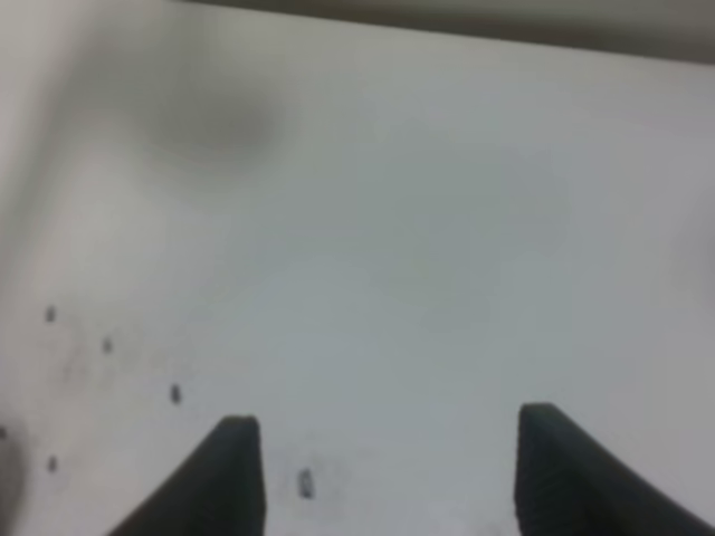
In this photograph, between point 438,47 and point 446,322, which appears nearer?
point 446,322

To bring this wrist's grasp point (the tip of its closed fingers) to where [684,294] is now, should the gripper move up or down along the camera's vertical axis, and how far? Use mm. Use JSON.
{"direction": "up", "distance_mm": 21}

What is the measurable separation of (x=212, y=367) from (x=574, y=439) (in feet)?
0.891

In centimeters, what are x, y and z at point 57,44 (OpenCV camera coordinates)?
(-24.1, -17.9, 54.7)

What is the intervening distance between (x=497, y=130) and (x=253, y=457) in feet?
0.710

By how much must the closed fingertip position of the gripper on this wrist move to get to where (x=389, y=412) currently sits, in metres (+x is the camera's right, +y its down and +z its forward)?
(0.010, 0.030, 0.163)

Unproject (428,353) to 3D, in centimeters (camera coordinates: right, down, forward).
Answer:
(2.8, 3.5, 28.0)

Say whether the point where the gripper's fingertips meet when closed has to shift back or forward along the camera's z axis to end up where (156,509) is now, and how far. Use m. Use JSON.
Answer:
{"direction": "back", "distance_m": 0.034}

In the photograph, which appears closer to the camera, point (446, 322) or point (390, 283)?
point (446, 322)

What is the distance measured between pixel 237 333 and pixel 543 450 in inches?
10.24

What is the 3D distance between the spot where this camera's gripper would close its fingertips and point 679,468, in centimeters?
14.2

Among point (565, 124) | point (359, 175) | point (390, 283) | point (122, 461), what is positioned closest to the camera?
point (565, 124)

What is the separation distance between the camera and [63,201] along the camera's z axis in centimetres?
47.9

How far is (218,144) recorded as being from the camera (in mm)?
397

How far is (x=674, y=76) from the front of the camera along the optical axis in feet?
0.827

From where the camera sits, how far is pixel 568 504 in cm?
9.3

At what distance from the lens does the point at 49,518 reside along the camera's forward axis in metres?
0.392

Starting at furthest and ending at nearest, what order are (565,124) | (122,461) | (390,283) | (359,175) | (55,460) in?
(55,460), (122,461), (359,175), (390,283), (565,124)

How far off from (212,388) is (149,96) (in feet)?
0.706

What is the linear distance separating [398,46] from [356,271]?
0.115 m

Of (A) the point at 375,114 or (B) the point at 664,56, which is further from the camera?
(A) the point at 375,114

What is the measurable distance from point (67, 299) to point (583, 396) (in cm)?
33.6

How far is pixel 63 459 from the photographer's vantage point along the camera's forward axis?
0.399 metres

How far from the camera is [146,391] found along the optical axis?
0.374m

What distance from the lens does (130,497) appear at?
14.13 inches

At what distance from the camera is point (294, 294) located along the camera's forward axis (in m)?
0.331

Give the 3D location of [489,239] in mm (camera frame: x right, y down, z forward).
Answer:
(53, -12, 278)
